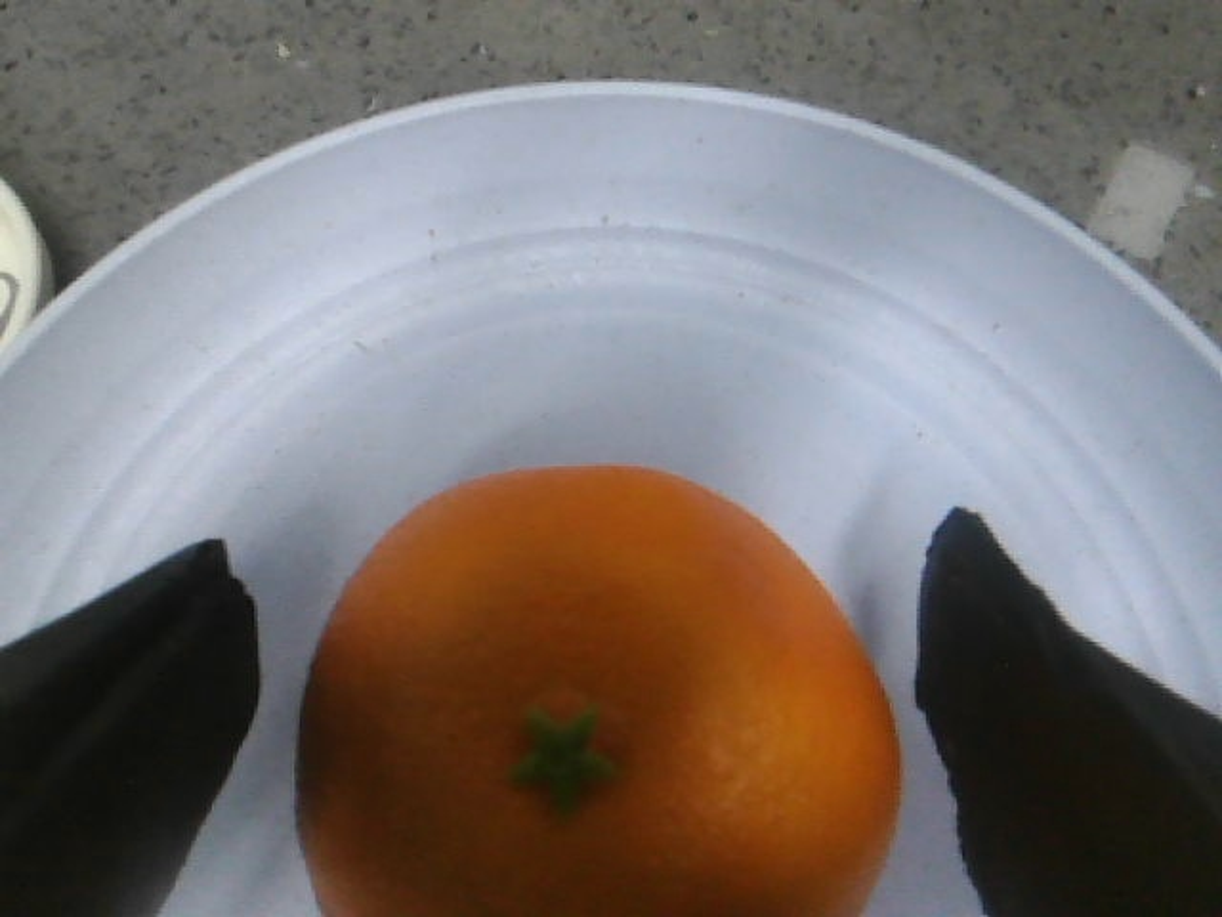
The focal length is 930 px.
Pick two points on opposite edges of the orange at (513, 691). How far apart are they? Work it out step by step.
Physical span: about 6.5 cm
Endpoints: (308, 691), (883, 691)
Span in the image = 883 - 308 = 575 px
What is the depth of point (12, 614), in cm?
14.5
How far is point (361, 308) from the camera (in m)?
0.167
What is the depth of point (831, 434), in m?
0.166
